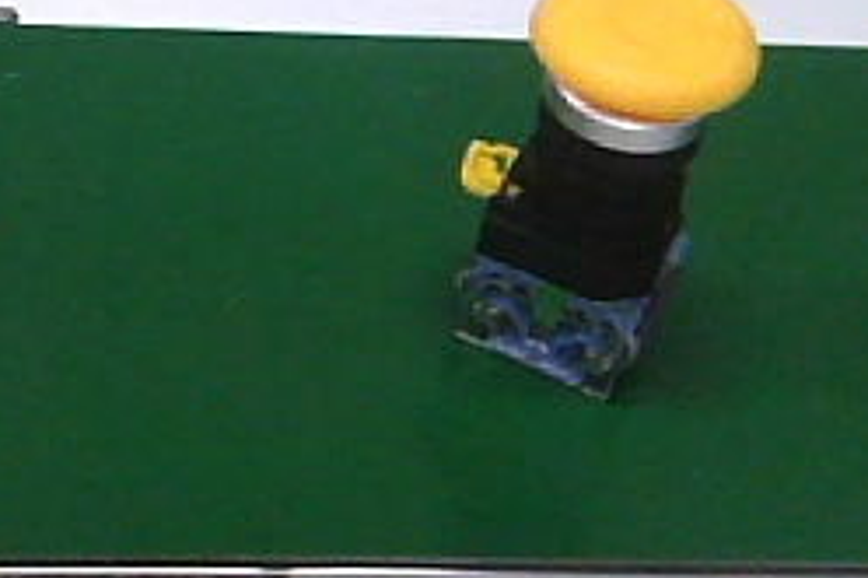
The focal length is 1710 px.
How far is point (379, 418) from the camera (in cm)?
31.9
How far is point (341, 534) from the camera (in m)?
0.300
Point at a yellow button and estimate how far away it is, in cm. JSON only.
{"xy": [652, 43], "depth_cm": 28.1}
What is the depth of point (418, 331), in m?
0.335
